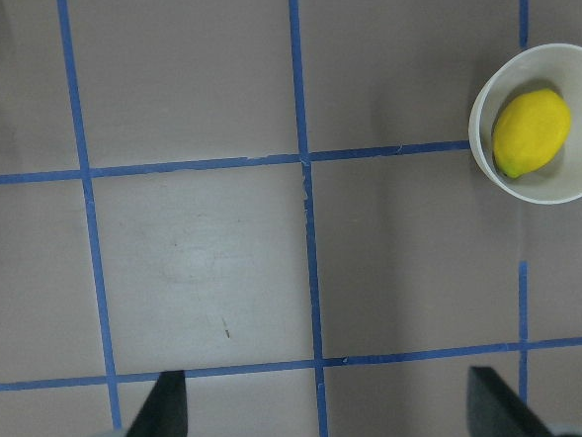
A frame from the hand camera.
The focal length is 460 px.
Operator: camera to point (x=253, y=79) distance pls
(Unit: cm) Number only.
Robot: 48.5
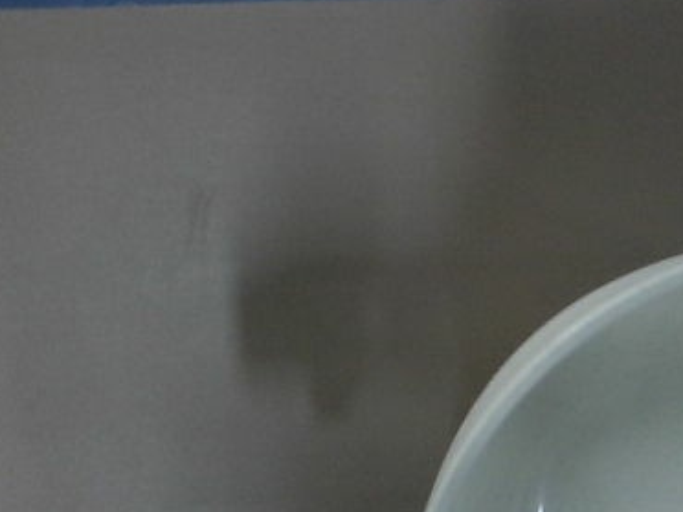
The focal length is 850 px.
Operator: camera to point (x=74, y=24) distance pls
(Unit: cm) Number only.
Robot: 20.1
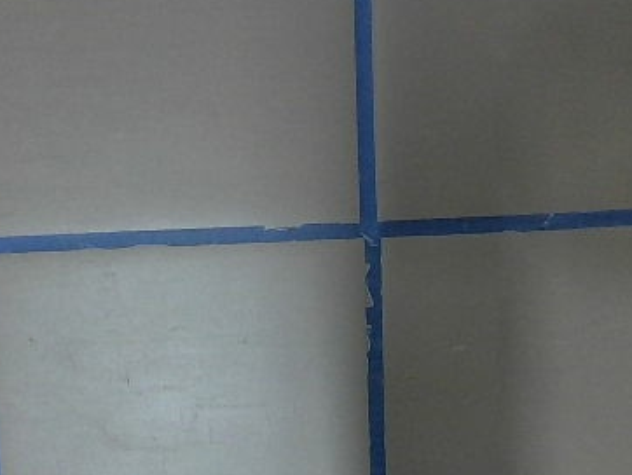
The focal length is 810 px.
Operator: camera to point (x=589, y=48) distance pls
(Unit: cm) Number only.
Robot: 47.7
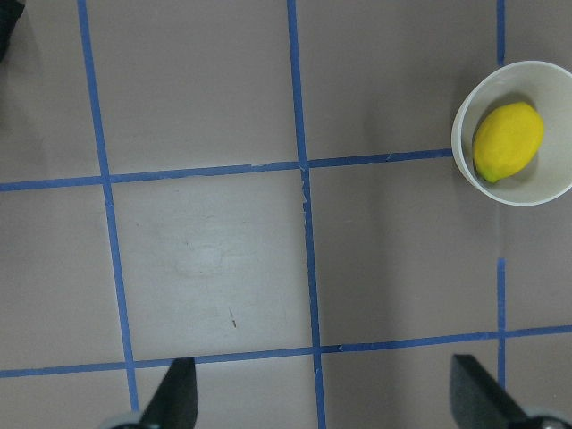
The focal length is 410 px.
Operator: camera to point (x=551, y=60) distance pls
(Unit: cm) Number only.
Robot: 49.1
